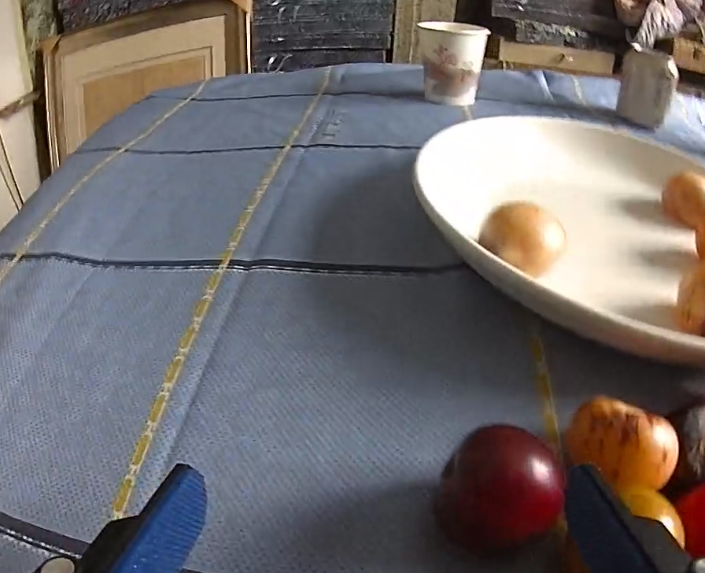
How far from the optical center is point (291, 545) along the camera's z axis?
139mm

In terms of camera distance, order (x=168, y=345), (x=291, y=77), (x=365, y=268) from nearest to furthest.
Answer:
(x=168, y=345) → (x=365, y=268) → (x=291, y=77)

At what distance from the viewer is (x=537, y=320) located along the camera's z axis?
0.216 m

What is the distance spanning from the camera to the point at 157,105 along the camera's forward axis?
51.4 centimetres

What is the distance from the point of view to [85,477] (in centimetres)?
15.7

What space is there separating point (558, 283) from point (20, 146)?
1529 mm

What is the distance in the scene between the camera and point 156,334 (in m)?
0.219

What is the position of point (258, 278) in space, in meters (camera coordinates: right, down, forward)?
(-0.049, -0.005, 0.249)

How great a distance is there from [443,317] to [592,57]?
132.9cm

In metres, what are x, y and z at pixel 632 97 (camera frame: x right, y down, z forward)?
(0.304, -0.221, 0.446)

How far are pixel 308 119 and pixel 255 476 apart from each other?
363 millimetres

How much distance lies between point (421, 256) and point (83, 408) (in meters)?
0.184

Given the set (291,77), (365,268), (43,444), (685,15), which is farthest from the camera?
(685,15)

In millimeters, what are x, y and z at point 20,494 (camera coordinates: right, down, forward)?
(-137, 78, 148)

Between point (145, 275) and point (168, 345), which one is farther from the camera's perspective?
point (145, 275)

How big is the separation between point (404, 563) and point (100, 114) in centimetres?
142.4

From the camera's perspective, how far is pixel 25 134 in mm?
1188

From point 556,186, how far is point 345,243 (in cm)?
15.5

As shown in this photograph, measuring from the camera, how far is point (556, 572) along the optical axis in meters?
0.124

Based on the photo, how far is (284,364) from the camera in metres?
0.202

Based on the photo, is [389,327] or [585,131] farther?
[585,131]

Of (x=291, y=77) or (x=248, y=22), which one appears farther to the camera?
(x=248, y=22)

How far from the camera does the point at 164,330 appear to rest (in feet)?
0.723
